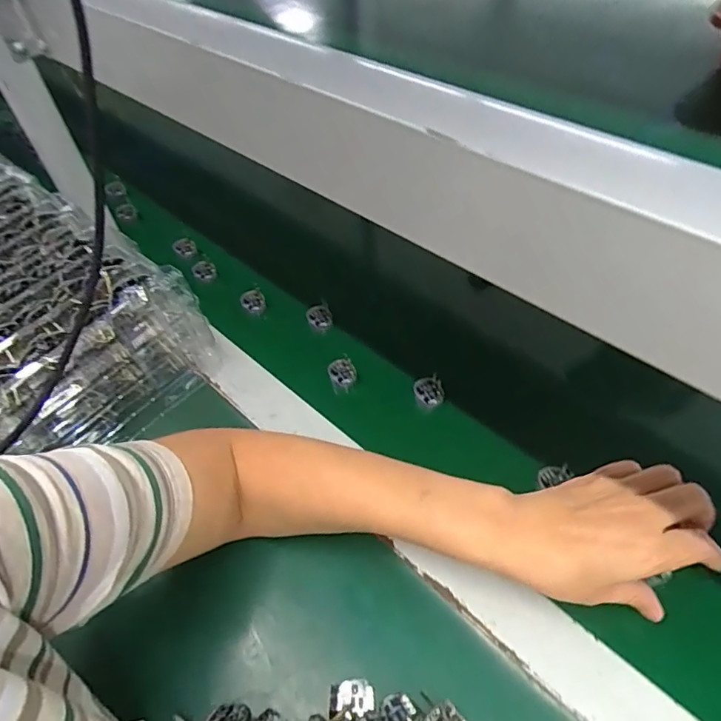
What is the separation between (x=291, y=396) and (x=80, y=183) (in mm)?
318

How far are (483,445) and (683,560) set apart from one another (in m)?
0.184

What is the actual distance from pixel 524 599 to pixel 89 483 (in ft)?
0.973

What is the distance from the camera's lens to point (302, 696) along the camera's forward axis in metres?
0.361

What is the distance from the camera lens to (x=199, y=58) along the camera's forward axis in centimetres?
29.2

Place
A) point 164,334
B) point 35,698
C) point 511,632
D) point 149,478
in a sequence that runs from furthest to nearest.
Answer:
1. point 164,334
2. point 511,632
3. point 149,478
4. point 35,698

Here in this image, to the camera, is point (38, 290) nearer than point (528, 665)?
No

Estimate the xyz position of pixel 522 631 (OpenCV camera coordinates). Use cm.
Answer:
(11.2, 18.7, 36.5)

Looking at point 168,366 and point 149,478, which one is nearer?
point 149,478

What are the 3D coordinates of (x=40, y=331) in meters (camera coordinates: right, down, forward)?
(-0.269, -0.025, 0.444)

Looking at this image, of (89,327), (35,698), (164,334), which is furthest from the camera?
(164,334)

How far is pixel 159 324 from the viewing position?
1.603ft

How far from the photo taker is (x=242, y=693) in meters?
0.360

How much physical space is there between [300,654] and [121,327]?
29.9 cm

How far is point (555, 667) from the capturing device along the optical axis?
0.352 m

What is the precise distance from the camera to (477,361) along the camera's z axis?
795mm

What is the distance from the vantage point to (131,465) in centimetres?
31.9

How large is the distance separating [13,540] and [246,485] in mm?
152

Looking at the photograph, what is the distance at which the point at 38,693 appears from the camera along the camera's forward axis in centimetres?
23.2

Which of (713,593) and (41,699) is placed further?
(713,593)

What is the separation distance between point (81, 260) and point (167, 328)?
0.351ft

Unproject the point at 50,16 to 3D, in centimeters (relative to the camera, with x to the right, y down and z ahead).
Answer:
(-24.5, -27.1, 41.7)

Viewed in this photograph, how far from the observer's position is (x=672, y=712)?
33.1cm
